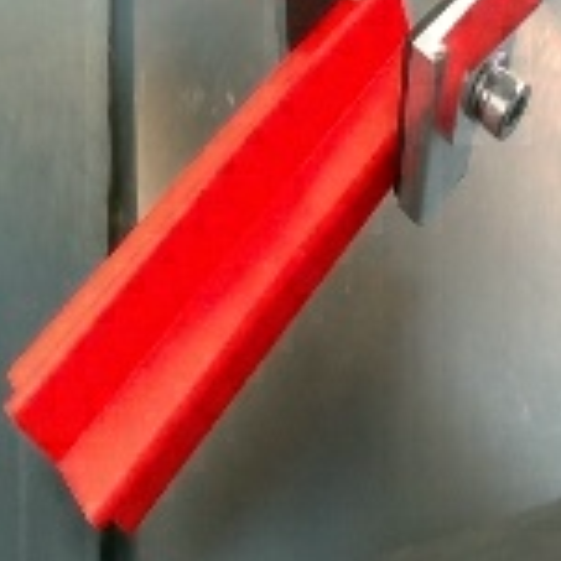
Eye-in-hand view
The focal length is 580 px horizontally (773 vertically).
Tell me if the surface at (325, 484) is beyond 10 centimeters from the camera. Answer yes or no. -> Yes.
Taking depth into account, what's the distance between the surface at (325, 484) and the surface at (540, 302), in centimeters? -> 7 centimeters.
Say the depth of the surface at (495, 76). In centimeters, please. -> 11 centimeters.
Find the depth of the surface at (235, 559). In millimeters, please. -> 145 millimeters.
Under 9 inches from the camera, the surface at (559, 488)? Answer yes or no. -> Yes.
